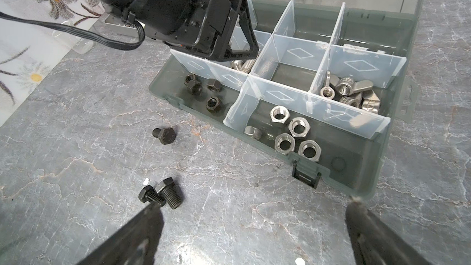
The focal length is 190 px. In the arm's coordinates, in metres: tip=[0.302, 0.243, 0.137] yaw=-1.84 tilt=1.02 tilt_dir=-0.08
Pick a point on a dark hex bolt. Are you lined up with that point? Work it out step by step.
Dark hex bolt: at (165, 134)
Spot straight below the gripper: (285, 220)
Gap right in the picture ≈ -0.163 m
Gap up in the picture ≈ 0.100 m
Picture right, in the arm's axes = (cos(yaw), sin(yaw)) = (cos(-1.84), sin(-1.84)) = (-0.266, -0.964)
Picture up, in the arm's axes = (-sin(yaw), cos(yaw)) = (0.964, -0.266)
Move = gap right × picture right + gap up × picture up = -0.163 × (-0.266, -0.964) + 0.100 × (0.964, -0.266) = (0.140, 0.131) m
Goal = tip + move = (0.302, 0.243) + (0.140, 0.131) = (0.442, 0.374) m
Distance to move = √(0.140² + 0.131²) = 0.192 m
Lined up (within 0.02 m)? 0.192 ≥ 0.02, so no
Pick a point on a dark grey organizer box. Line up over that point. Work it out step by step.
Dark grey organizer box: at (304, 33)
Spot straight below the gripper: (285, 220)
Gap right in the picture ≈ 0.052 m
Gap up in the picture ≈ 0.241 m
Picture right, in the arm's axes = (cos(yaw), sin(yaw)) = (cos(-1.84), sin(-1.84)) = (-0.266, -0.964)
Picture up, in the arm's axes = (-sin(yaw), cos(yaw)) = (0.964, -0.266)
Move = gap right × picture right + gap up × picture up = 0.052 × (-0.266, -0.964) + 0.241 × (0.964, -0.266) = (0.218, -0.114) m
Goal = tip + move = (0.302, 0.243) + (0.218, -0.114) = (0.520, 0.129) m
Distance to move = √(0.218² + (-0.114)²) = 0.246 m
Already lined up (within 0.02 m)? 0.246 ≥ 0.02, so no
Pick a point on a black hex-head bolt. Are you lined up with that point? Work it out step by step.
Black hex-head bolt: at (167, 185)
Spot straight below the gripper: (285, 220)
Gap right in the picture ≈ -0.143 m
Gap up in the picture ≈ 0.034 m
Picture right, in the arm's axes = (cos(yaw), sin(yaw)) = (cos(-1.84), sin(-1.84)) = (-0.266, -0.964)
Picture up, in the arm's axes = (-sin(yaw), cos(yaw)) = (0.964, -0.266)
Move = gap right × picture right + gap up × picture up = -0.143 × (-0.266, -0.964) + 0.034 × (0.964, -0.266) = (0.071, 0.129) m
Goal = tip + move = (0.302, 0.243) + (0.071, 0.129) = (0.373, 0.372) m
Distance to move = √(0.071² + 0.129²) = 0.147 m
Lined up (within 0.02 m)? 0.147 ≥ 0.02, so no
